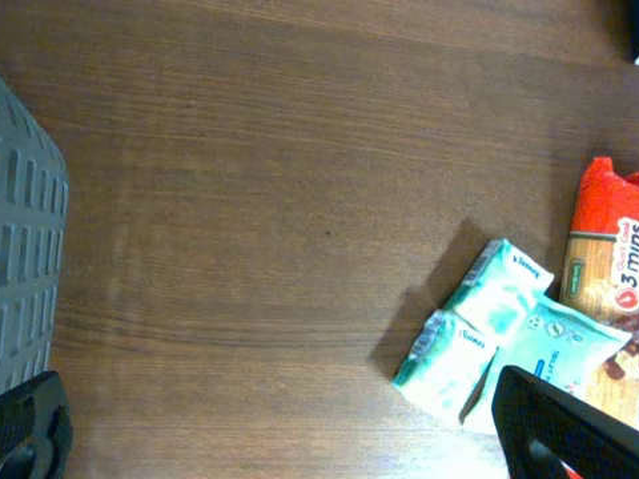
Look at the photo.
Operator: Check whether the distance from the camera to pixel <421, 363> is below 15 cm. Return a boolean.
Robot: false
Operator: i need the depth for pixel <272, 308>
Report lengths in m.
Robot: Looking through the camera, pixel <272, 308> is about 0.349 m away.
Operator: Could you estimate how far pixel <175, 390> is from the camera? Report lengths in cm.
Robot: Measured from the camera, pixel <175, 390> is 32.8 cm away.
